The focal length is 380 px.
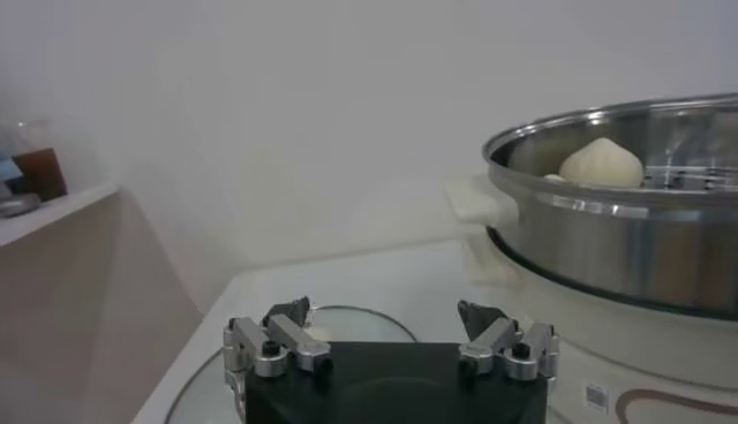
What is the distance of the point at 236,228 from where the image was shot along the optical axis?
0.69 metres

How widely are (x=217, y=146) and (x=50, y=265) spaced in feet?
1.43

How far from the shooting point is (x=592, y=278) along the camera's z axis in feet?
0.80

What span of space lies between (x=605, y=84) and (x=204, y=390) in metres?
0.69

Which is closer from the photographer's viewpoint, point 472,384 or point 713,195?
point 472,384

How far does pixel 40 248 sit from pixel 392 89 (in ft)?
2.38

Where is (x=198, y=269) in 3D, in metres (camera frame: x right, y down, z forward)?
(-0.331, 0.106, 0.726)

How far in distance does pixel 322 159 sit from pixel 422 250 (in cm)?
22.9

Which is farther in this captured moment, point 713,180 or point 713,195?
point 713,180

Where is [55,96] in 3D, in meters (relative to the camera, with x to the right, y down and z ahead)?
(-0.516, -0.193, 0.615)

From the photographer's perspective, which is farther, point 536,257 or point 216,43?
point 216,43

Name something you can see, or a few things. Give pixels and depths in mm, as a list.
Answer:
- steamer (623, 248): 221 mm

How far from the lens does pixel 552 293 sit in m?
0.27

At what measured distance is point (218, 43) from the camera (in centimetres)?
57.7

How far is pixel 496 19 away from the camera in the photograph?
0.54m

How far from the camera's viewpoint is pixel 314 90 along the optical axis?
59.6 cm

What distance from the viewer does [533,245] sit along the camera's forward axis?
0.28 metres

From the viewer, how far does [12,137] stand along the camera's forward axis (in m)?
0.58
